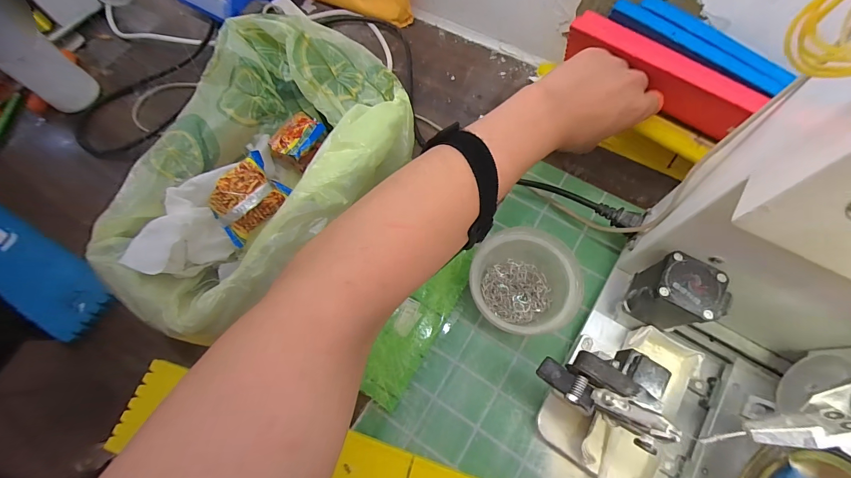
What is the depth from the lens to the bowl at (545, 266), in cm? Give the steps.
Edges: (468, 281), (583, 281)
Physical span across the line of sight ≈ 11.2 cm
Span in pixels = 583 - 468 = 115 px
Focal length ≈ 360 px
Distance = focal length × physical span / span in pixels = 360 × 11.2 / 115 = 35.1 cm
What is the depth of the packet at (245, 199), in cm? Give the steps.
Edges: (227, 236), (286, 185)
Physical span across the line of sight ≈ 7.1 cm
Span in pixels = √((286 - 227)² + (236 - 185)²) = 78 px
Distance = focal length × physical span / span in pixels = 360 × 7.1 / 78 = 32.8 cm
